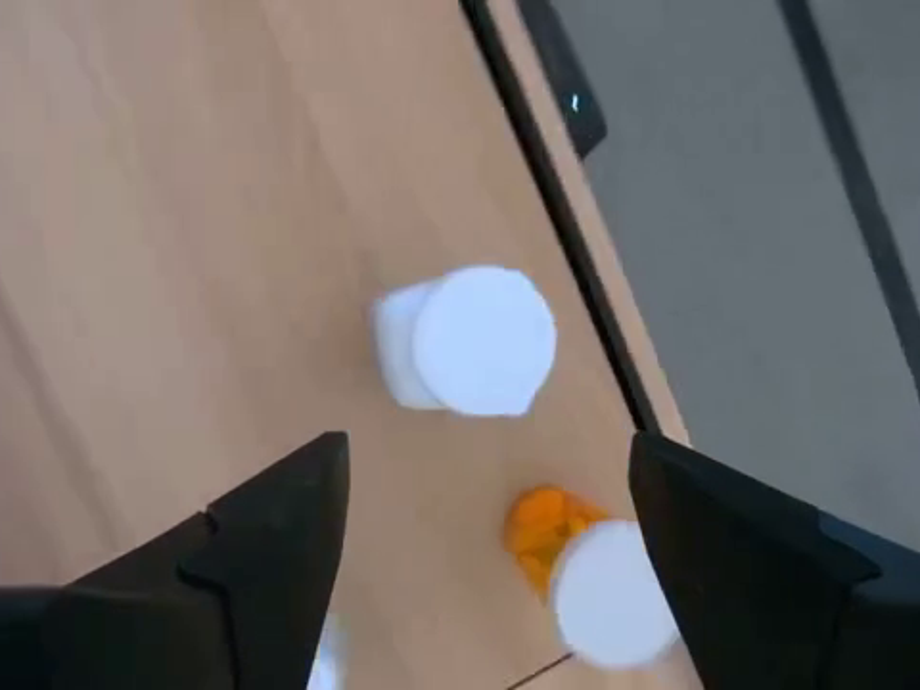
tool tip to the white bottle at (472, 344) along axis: 54 mm.
